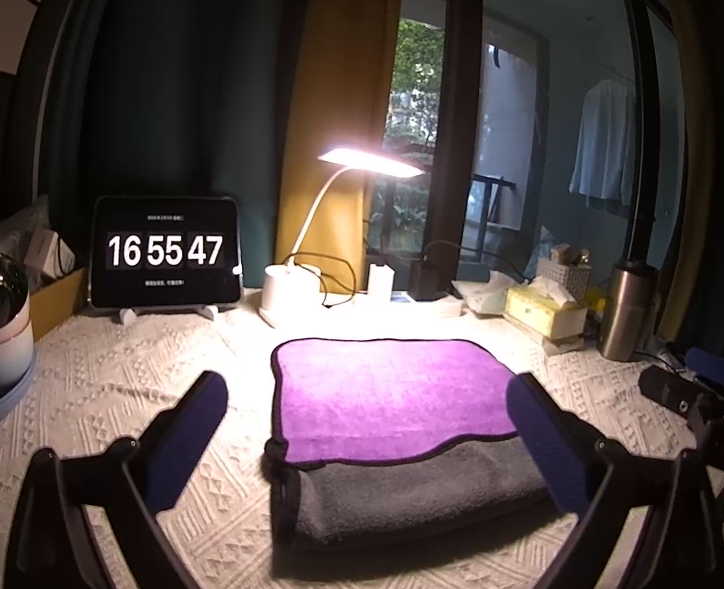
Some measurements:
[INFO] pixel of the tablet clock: (167, 253)
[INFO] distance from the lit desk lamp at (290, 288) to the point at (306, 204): 14 cm.
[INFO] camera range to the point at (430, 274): 57 cm.
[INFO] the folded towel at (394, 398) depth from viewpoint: 34 cm.
